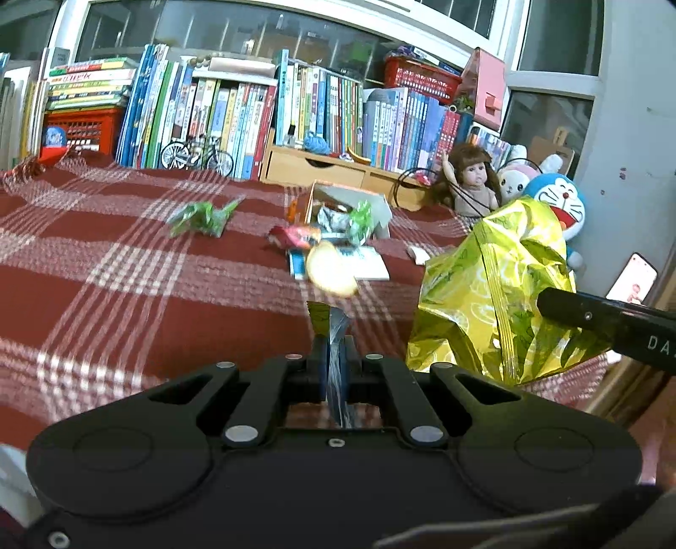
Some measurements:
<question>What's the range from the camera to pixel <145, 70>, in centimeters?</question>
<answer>Somewhere near 50.4 cm.</answer>
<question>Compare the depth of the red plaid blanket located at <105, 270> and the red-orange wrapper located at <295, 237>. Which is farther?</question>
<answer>Probably the red-orange wrapper.</answer>
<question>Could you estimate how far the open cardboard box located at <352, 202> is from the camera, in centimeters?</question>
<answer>It's 37.2 cm away.</answer>
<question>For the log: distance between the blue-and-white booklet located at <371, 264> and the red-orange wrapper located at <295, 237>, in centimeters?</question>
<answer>Straight line: 10.8 cm.</answer>
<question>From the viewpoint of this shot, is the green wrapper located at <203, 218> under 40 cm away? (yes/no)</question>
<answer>Yes</answer>
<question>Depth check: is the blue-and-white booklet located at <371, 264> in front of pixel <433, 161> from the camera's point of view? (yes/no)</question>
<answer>Yes</answer>
